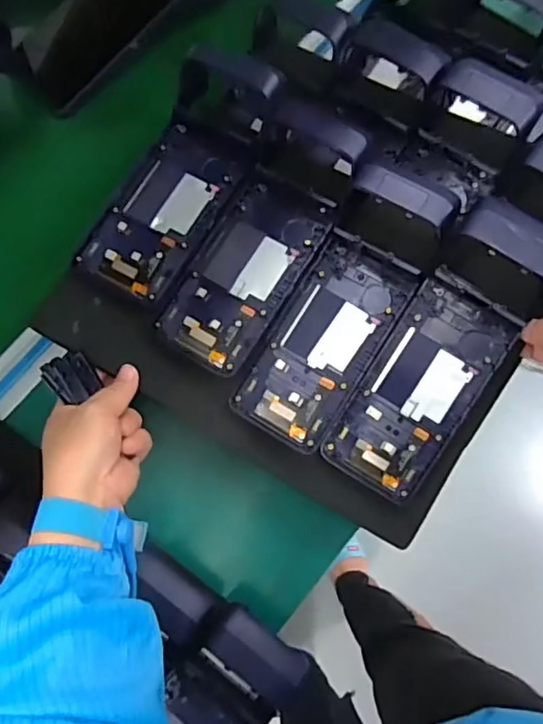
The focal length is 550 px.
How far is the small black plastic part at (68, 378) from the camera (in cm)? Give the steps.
Edge pixels: (52, 358), (86, 401)
Real size ≈ 4.0 cm
Apparent size = √((86 - 52)² + (401 - 358)²) = 55 px
Distance = focal length × real size / apparent size = 550 × 4.0 / 55 = 40.0 cm
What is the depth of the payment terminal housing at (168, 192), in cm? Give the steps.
Edge pixels: (248, 55), (116, 292)
Real size ≈ 22.2 cm
Apparent size = √((248 - 116)² + (292 - 55)²) = 271 px
Distance = focal length × real size / apparent size = 550 × 22.2 / 271 = 45.1 cm
